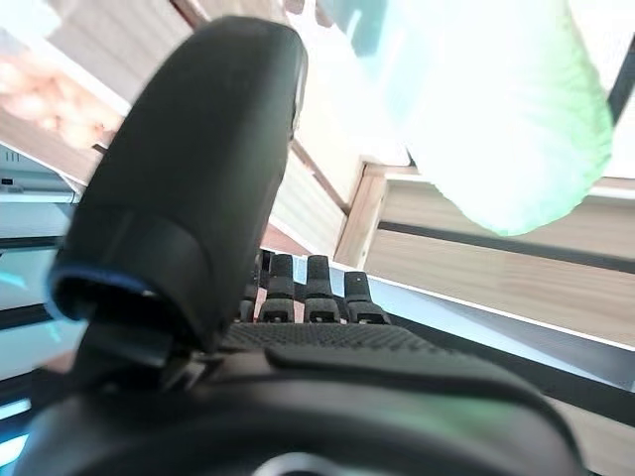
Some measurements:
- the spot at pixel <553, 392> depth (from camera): 27.3 centimeters.
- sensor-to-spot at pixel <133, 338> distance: 5.2 centimeters.
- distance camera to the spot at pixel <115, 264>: 4.9 centimeters.
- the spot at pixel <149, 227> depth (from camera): 5.3 centimeters.
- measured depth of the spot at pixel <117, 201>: 5.4 centimeters.
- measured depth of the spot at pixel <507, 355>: 29.3 centimeters.
